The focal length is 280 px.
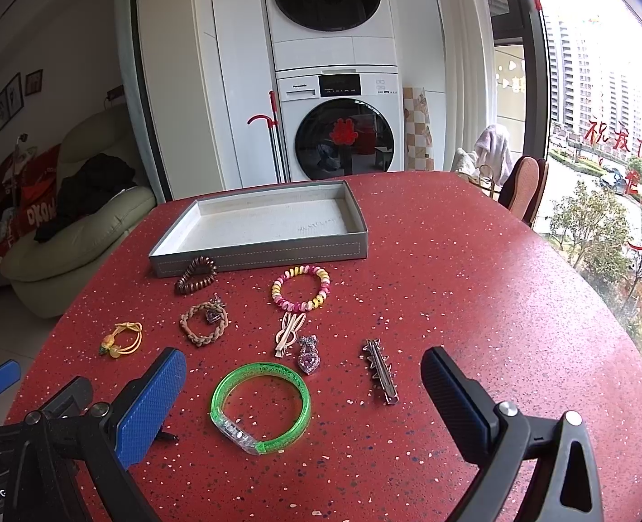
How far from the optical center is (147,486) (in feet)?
0.396

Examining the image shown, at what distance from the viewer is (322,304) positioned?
0.283 meters

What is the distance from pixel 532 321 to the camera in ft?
0.743

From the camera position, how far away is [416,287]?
0.292m

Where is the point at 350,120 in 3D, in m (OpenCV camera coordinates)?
(0.151, -0.683, 1.234)

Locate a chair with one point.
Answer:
(525, 187)

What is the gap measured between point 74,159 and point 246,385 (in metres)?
1.847

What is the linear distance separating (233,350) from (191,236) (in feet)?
0.904

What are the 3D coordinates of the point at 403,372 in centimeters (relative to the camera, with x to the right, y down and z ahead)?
(6.8, 8.9, 20.6)

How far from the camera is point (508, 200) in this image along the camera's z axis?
75.9cm

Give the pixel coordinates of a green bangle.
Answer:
(260, 407)

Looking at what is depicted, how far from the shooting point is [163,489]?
12.2cm

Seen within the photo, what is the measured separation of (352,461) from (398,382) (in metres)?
0.073

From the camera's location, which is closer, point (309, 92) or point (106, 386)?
point (106, 386)

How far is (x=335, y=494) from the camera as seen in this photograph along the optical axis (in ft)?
0.424

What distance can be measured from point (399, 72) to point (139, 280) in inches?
54.56

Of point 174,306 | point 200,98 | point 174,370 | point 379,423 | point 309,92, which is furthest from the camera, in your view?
point 309,92

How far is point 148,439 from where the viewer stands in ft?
0.209

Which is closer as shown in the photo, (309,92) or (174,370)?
(174,370)
